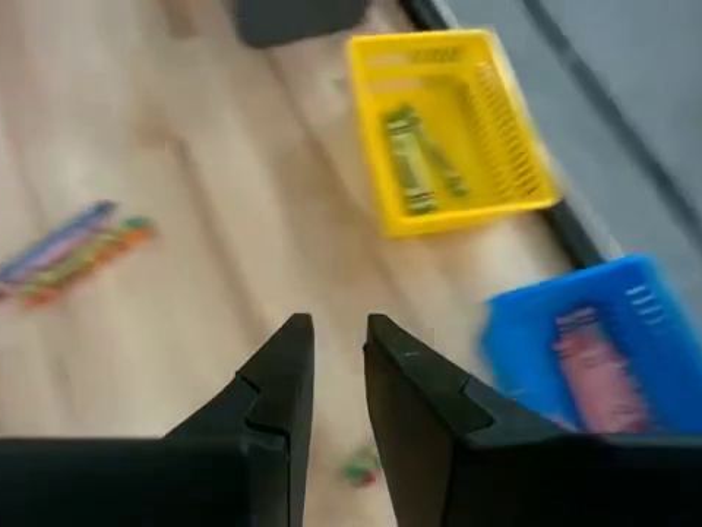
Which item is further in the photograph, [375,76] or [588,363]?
[375,76]

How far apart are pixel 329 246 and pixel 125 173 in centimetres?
16.1

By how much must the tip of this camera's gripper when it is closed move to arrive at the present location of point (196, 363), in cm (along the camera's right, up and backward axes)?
(-9.9, -4.7, -18.9)

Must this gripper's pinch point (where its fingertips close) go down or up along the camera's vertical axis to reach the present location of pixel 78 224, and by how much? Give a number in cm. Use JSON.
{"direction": "up", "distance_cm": 4.5}

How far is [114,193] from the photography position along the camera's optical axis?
329mm

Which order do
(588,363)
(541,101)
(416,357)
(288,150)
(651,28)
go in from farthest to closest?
(651,28), (541,101), (288,150), (588,363), (416,357)

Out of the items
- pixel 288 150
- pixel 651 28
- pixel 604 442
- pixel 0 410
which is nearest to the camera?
pixel 604 442

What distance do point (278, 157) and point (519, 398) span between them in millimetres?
235

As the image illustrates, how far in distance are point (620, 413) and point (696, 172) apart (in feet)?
5.11

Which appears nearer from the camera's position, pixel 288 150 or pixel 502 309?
pixel 502 309

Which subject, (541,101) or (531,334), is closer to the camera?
(531,334)

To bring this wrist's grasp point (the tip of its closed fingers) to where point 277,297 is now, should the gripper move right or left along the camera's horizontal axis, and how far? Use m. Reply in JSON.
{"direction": "left", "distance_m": 0.050}

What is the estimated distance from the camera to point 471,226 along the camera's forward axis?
35.1cm

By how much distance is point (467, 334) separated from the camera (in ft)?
1.11

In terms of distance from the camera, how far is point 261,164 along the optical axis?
0.36 metres

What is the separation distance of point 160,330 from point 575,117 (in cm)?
157.6

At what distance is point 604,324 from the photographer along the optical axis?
1.141 feet

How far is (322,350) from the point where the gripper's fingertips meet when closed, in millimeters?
211

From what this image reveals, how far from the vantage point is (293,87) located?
390 millimetres

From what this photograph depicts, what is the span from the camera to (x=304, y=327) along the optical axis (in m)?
0.10

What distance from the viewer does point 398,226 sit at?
308 mm

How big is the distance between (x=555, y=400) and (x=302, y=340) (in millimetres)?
289

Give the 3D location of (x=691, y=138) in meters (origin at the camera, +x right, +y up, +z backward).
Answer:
(1.067, 0.395, -1.602)

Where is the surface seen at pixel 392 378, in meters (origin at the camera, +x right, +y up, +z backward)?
(0.007, -0.020, -0.085)

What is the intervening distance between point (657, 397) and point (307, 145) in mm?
294

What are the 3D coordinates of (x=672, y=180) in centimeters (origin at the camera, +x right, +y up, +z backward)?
(96.3, 24.9, -152.7)

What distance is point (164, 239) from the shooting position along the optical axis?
324 millimetres
